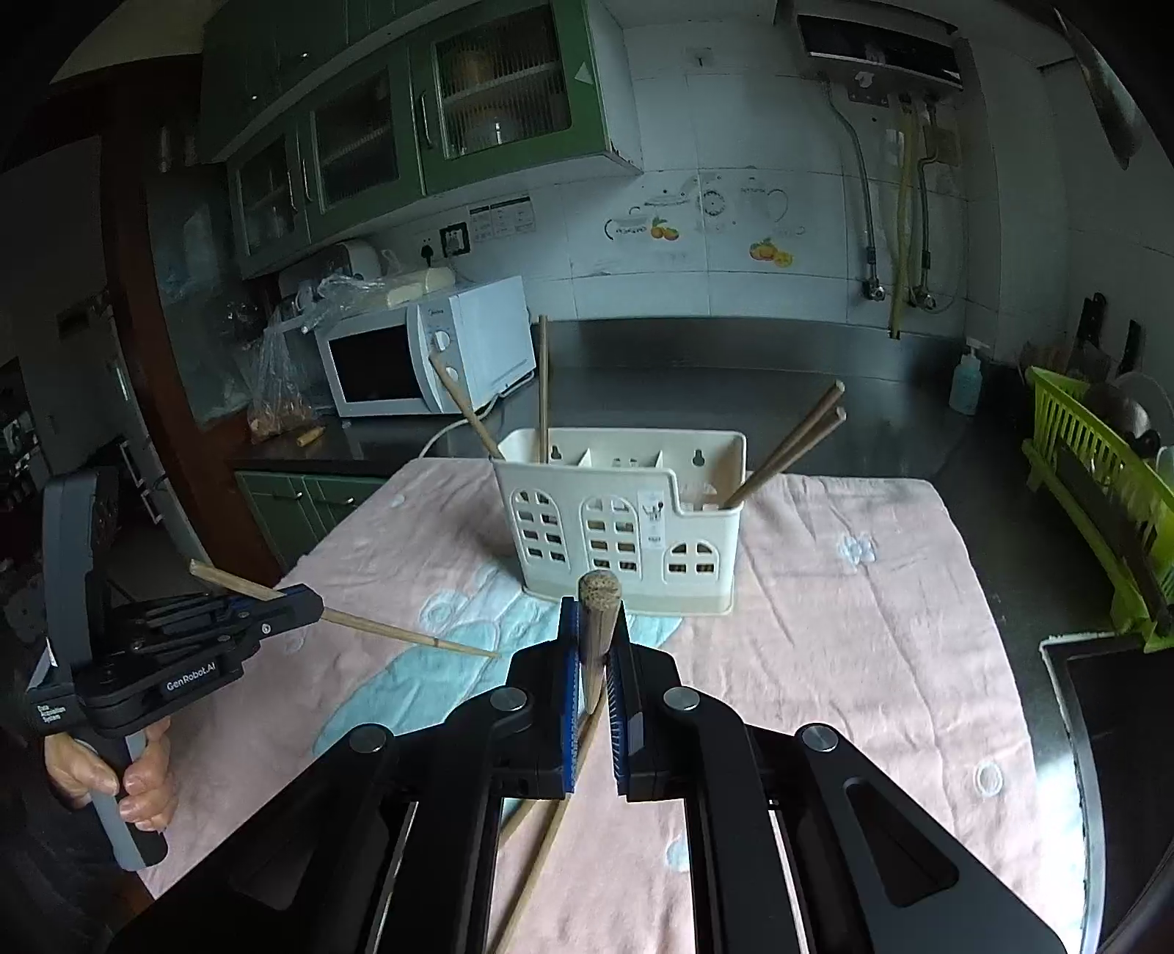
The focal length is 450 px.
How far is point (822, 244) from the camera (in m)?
0.79
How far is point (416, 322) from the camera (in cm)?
78.5
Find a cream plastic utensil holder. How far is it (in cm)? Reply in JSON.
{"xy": [625, 501], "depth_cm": 32.7}
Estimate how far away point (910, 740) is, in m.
0.23
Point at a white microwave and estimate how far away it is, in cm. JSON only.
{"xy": [376, 362], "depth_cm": 89.0}
